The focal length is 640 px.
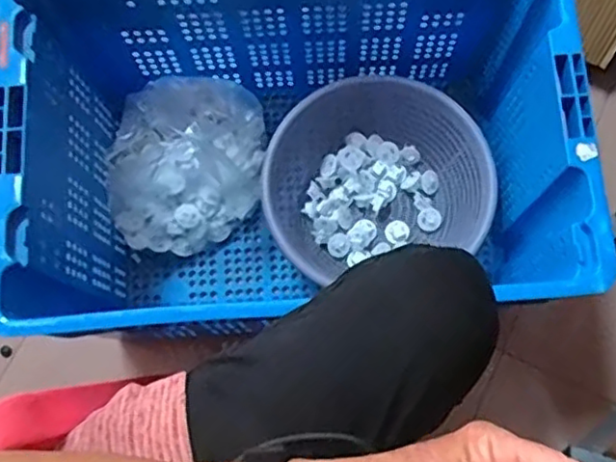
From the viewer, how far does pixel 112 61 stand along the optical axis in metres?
0.870

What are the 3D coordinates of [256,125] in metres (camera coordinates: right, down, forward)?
(-0.068, -0.145, 0.906)

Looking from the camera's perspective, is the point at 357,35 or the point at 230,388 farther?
the point at 357,35

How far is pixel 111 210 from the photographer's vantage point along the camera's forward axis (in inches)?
33.85

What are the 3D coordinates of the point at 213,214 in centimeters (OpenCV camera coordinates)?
(-12.9, -2.2, 90.6)

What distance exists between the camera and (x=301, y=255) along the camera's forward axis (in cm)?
90.4

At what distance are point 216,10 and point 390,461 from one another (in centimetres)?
63.4

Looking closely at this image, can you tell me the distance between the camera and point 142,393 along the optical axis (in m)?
0.474

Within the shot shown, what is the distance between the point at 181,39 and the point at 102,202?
229 mm

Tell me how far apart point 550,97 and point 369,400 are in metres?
0.394

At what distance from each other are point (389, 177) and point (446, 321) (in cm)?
49.1

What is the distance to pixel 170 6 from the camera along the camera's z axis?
0.775 metres

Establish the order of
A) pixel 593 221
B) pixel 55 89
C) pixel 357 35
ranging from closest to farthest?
pixel 593 221 → pixel 55 89 → pixel 357 35

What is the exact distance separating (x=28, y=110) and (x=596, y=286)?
57.8 centimetres

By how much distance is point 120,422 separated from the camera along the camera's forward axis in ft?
1.489

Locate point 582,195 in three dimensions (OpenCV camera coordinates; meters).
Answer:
(0.273, -0.035, 0.621)

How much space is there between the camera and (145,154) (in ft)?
2.788

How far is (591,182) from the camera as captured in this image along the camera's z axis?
1.988ft

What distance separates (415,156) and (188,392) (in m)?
0.557

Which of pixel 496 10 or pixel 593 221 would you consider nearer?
pixel 593 221

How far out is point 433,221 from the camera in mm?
898

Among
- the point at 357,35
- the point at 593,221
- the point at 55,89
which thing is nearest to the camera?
the point at 593,221

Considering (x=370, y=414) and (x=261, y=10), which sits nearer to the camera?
(x=370, y=414)
